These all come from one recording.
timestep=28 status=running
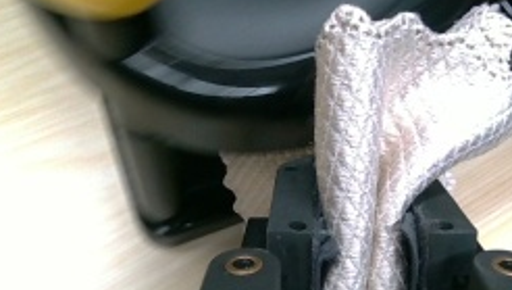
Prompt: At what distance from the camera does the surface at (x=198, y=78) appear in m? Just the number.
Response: 0.105

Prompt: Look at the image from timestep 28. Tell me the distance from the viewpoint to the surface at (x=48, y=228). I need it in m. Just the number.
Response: 0.189

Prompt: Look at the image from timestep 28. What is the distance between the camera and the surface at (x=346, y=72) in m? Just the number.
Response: 0.084

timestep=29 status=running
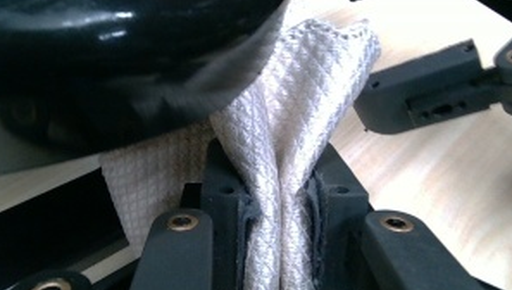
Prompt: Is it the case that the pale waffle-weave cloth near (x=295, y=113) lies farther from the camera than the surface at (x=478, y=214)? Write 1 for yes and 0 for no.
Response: 0

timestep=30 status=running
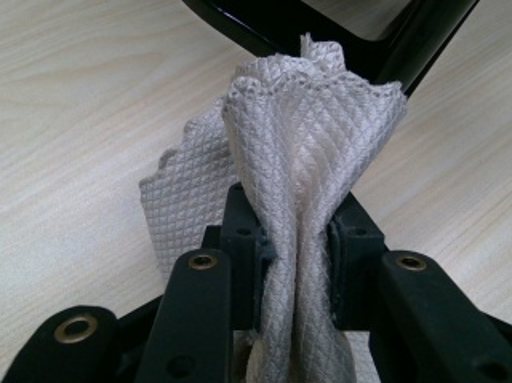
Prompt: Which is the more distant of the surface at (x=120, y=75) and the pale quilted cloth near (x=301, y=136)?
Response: surface at (x=120, y=75)

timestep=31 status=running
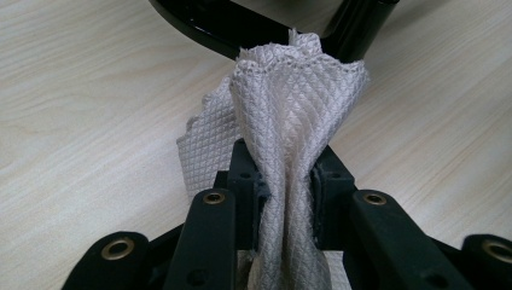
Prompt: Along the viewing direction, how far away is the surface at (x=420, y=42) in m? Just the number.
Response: 0.213

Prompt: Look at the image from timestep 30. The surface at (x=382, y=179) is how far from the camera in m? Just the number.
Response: 0.169

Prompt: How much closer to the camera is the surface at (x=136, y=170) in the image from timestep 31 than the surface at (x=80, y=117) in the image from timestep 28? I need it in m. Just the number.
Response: 0.060

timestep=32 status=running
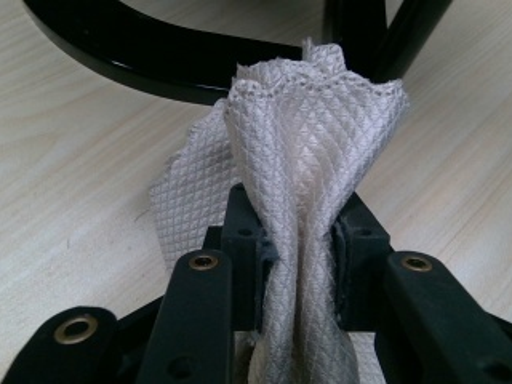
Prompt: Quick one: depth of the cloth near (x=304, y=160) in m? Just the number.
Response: 0.092

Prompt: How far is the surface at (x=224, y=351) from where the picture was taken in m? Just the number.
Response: 0.049

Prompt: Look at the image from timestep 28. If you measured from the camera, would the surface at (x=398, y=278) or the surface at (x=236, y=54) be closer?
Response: surface at (x=398, y=278)

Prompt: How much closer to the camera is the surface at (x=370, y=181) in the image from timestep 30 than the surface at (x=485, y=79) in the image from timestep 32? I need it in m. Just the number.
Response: 0.042

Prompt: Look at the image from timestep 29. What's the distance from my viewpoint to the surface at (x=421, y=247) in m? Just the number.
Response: 0.065

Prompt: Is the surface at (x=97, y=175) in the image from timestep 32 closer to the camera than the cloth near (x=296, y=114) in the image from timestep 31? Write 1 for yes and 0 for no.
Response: 0

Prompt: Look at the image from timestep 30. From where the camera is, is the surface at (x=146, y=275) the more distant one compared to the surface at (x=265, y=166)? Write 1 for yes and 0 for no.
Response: 1

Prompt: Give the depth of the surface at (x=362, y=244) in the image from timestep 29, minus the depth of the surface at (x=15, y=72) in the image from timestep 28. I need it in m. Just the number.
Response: -0.152

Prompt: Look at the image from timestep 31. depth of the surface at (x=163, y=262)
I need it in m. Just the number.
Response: 0.064

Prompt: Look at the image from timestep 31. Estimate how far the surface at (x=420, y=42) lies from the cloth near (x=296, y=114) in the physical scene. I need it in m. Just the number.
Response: 0.187

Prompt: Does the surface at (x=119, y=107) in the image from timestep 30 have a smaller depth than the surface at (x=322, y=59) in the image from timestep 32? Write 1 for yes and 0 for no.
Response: 0

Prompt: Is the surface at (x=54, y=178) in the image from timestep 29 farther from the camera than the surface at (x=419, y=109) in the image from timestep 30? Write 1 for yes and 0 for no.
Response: 0

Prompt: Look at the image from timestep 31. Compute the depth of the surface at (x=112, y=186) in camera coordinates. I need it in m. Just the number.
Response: 0.150

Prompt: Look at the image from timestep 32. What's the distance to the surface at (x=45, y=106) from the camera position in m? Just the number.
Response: 0.172

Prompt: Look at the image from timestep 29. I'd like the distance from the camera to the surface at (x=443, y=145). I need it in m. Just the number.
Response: 0.205

